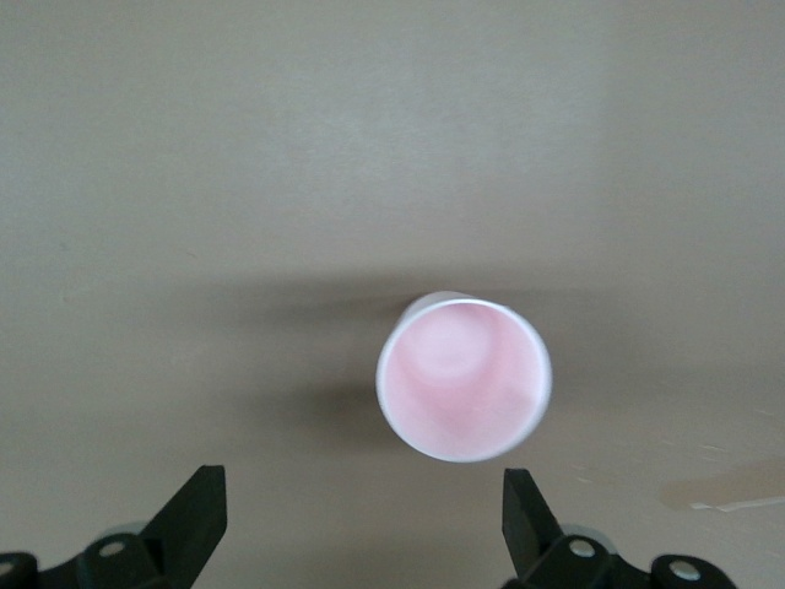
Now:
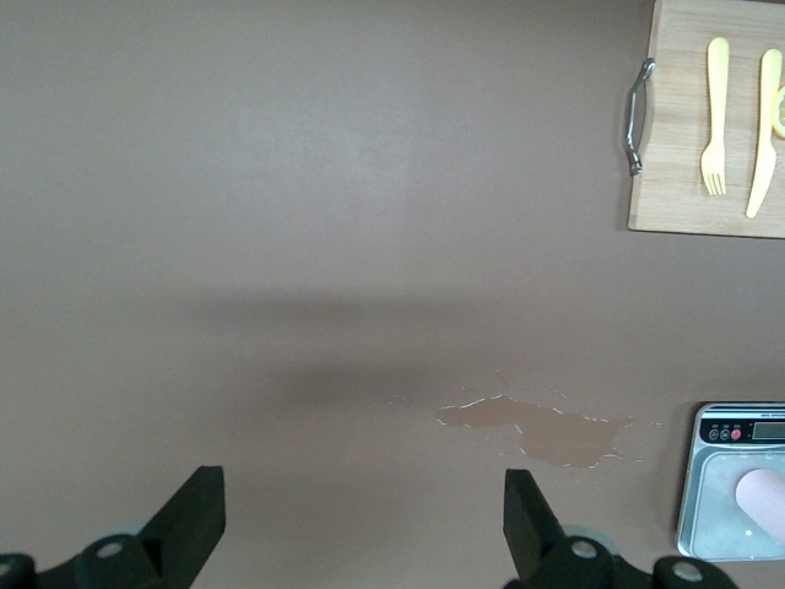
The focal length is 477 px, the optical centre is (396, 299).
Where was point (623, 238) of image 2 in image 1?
out of view
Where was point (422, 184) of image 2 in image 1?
[638, 88]
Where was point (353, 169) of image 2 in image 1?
[511, 72]
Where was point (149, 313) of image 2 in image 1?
[173, 359]
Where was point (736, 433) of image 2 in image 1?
out of view
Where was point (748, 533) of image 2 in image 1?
out of view
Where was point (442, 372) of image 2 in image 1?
[674, 423]
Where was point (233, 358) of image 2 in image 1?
[318, 425]
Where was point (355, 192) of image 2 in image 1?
[515, 113]
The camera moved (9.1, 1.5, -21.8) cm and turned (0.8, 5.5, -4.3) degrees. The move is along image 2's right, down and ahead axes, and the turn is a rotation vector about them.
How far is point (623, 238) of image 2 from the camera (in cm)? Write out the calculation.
In image 1: out of view, so can't triangulate
Depth ≈ 53.2 cm
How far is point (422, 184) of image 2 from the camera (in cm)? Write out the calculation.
In image 1: (638, 88)
Lens distortion: small
Without the rotation = (638, 88) rotated by (-0.8, -5.5, 4.3) degrees = (596, 121)
Parallax in x = 596 - 422 = 174 px
Pixels from centre = 596 - 396 = 200 px
Depth = (focal length * move right - pixels from centre * move ahead) / parallax = (477 * 9.1 - 200 * (-21.8)) / 174 = (4340.7 - (-4360)) / 174 = 8700.7 / 174 = 50.0 cm
